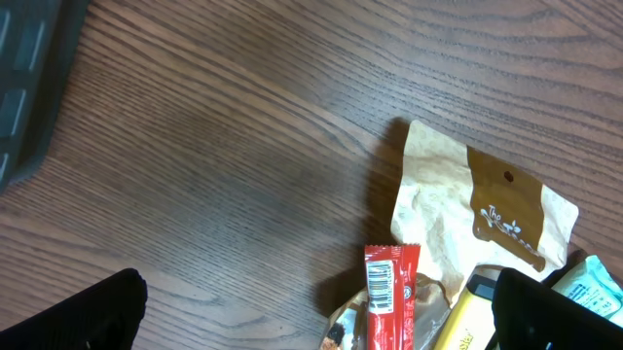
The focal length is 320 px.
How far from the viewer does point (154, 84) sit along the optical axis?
0.672ft

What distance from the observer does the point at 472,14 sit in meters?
0.201

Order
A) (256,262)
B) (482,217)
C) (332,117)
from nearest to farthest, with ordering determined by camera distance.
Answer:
(482,217) < (332,117) < (256,262)

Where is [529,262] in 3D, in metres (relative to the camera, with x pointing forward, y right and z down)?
(0.191, 0.132, 0.053)

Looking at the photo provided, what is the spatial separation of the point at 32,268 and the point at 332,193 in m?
0.229

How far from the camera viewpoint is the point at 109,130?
0.691 ft

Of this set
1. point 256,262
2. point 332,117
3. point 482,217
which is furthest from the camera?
point 256,262

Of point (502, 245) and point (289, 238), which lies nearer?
point (502, 245)

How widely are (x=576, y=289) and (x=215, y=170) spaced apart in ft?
0.886

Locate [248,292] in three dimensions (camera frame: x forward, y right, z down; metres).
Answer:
(0.241, -0.049, 0.089)

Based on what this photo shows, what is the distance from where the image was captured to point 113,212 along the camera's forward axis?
224 millimetres

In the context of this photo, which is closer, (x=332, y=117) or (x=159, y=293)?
(x=332, y=117)

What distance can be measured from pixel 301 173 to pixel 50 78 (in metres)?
0.157

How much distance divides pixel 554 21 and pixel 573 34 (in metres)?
0.016

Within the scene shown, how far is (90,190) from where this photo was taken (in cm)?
22.0

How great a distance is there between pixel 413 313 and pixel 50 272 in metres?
0.261

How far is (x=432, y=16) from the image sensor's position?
201mm

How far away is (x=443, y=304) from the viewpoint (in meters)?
0.194

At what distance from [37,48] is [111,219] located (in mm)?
117

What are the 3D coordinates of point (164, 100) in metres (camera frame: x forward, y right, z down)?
(0.207, -0.098, -0.050)

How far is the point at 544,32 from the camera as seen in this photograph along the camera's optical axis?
205 millimetres

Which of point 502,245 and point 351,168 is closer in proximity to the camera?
point 502,245

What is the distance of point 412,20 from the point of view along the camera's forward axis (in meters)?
0.201
